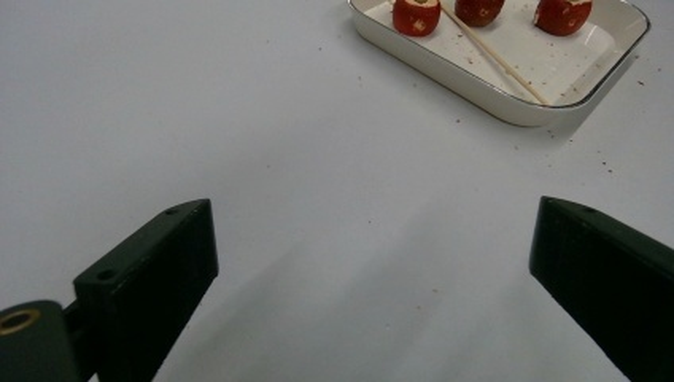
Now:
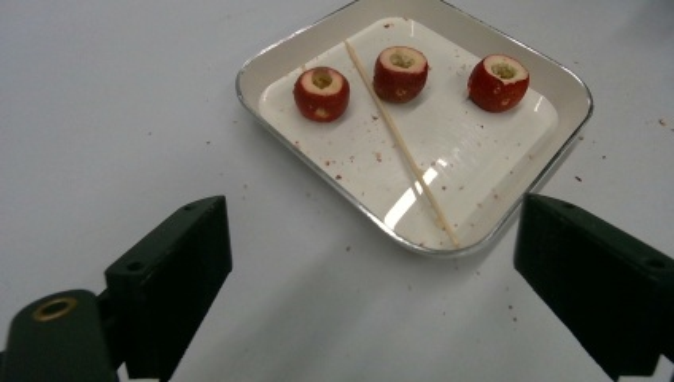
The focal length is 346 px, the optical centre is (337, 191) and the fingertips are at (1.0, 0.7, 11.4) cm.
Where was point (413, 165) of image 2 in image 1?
[503, 62]
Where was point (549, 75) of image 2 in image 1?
[605, 6]
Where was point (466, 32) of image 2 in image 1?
out of view
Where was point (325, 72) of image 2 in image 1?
out of view
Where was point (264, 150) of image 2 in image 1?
[370, 55]
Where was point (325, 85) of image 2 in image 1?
[419, 4]
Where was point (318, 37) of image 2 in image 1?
out of view
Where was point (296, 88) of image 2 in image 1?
[396, 6]
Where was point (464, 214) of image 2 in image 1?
[552, 99]
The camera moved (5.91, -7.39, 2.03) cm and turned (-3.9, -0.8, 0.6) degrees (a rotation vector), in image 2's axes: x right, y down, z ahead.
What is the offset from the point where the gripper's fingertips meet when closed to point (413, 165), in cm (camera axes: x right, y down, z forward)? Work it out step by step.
Same point in image 1: (503, 62)
Lens distortion: small
Without the rotation = (503, 62) rotated by (3.9, 0.8, -0.6) degrees = (512, 32)
Shift in y = 32 − 165 = -133 px
Pixels from centre = 32 − 191 = -159 px
Depth = (focal length × move down − pixels from centre × move ahead) ÷ shift = (346 × (-7.39) − (-159) × 2.03) ÷ (-133) = (-2556.94 − (-322.77)) ÷ (-133) = -2234.17 ÷ (-133) = 16.8 cm
Right of the camera = (x − centre x) × depth ÷ focal length = (413 − 337) × 16.8 ÷ 346 = 3.7 cm
Down from the camera = (y − centre y) × depth ÷ focal length = (165 − 191) × 16.8 ÷ 346 = -1.3 cm
Offset = (right, down, depth) − fingertips = (3.7, -1.3, 16.8) − (1.0, 0.7, 11.4) = (2.7, -2.0, 5.4) cm
Would the fingertips close on that exact spot? no
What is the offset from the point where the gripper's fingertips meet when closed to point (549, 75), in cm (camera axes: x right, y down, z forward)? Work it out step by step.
Same point in image 1: (605, 6)
Lens distortion: small
Without the rotation = (605, 6) rotated by (3.9, 0.8, -0.6) degrees = (622, -31)
Shift in y = -31 − 75 = -106 px
Pixels from centre = -31 − 191 = -222 px
Depth = (focal length × move down − pixels from centre × move ahead) ÷ shift = (346 × (-7.39) − (-222) × 2.03) ÷ (-106) = (-2556.94 − (-450.66)) ÷ (-106) = -2106.28 ÷ (-106) = 19.9 cm
Right of the camera = (x − centre x) × depth ÷ focal length = (549 − 337) × 19.9 ÷ 346 = 12.2 cm
Down from the camera = (y − centre y) × depth ÷ focal length = (75 − 191) × 19.9 ÷ 346 = -6.7 cm
Offset = (right, down, depth) − fingertips = (12.2, -6.7, 19.9) − (1.0, 0.7, 11.4) = (11.2, -7.4, 8.5) cm
Would the fingertips close on that exact spot? no
